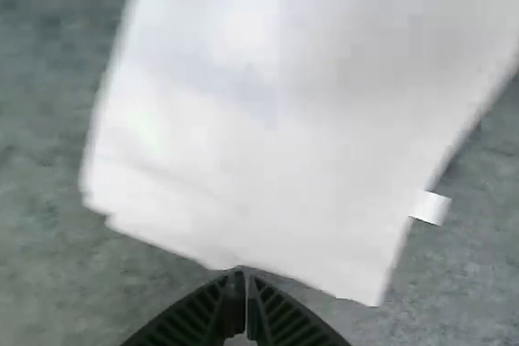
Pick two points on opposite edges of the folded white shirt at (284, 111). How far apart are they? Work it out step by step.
True span ≈ 17.1 cm
Endpoints: (107, 70), (454, 152)
Span in pixels = √((454 - 107)² + (152 - 70)²) = 357 px
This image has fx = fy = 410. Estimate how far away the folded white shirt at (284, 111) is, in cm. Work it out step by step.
Distance = focal length · true span / span in pixels = 410 · 17.1 / 357 = 19.6 cm
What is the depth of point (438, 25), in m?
0.18
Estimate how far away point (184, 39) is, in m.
0.18
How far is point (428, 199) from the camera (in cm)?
19.9
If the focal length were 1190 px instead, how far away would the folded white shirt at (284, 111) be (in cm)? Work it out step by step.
Distance = focal length · true span / span in pixels = 1190 · 17.1 / 357 = 57.0 cm
